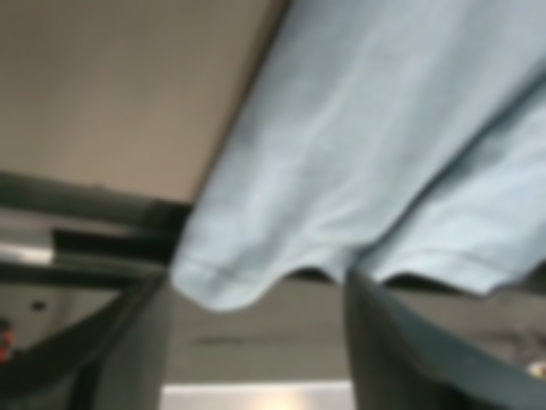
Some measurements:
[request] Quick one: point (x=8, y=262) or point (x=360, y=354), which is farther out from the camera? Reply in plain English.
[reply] Of point (x=360, y=354) and point (x=8, y=262), the more remote from the camera is point (x=8, y=262).
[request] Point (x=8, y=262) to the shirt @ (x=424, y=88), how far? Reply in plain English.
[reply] The direct distance between point (x=8, y=262) and the shirt @ (x=424, y=88) works out to 179 mm.
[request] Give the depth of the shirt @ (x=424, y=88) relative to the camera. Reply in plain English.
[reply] The depth of the shirt @ (x=424, y=88) is 205 mm.
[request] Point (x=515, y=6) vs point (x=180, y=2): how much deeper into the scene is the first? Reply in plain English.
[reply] How much farther point (x=515, y=6) is than point (x=180, y=2) from the camera: 33 mm.
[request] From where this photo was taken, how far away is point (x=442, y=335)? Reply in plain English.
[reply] From the viewpoint of this photo, point (x=442, y=335) is 96 mm away.
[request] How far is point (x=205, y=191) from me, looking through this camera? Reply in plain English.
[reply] Looking through the camera, point (x=205, y=191) is about 212 mm away.
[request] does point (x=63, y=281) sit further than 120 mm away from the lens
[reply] Yes.
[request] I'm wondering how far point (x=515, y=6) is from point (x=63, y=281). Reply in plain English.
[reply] In the real scene, point (x=63, y=281) and point (x=515, y=6) are separated by 205 mm, point to point.
